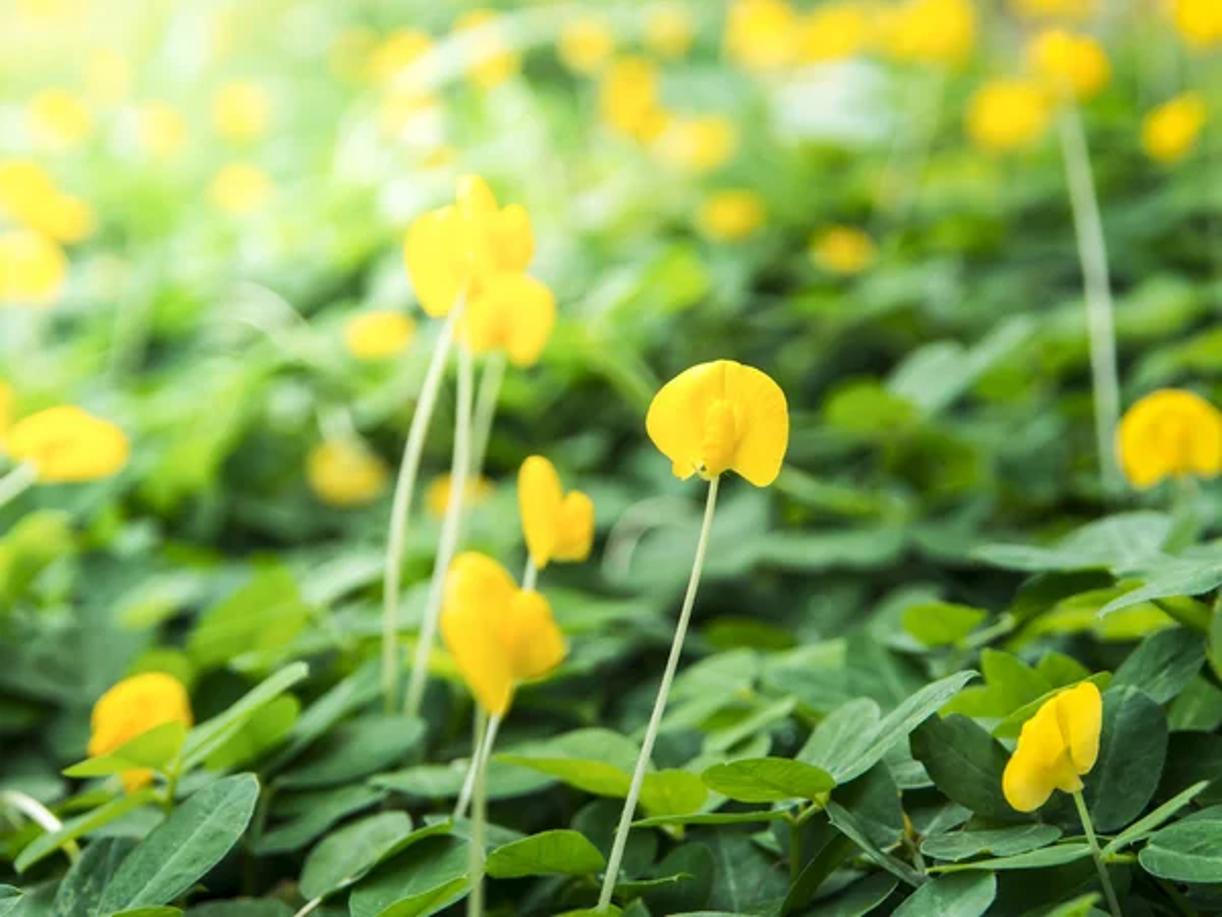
What length does the yellow flower at (497, 630) have? In m, please.
=> 0.016 meters
Which one is more in the foreground, the flower stalk at (658, 702) or the thin green stem at (404, 504)?
=> the flower stalk
Give the true size of the yellow petal at (540, 508) along its longest axis. In m, please.
=> 0.013 meters
I want to know how far the yellow flower at (497, 630) is from the camera. In m, please.
=> 0.192 meters
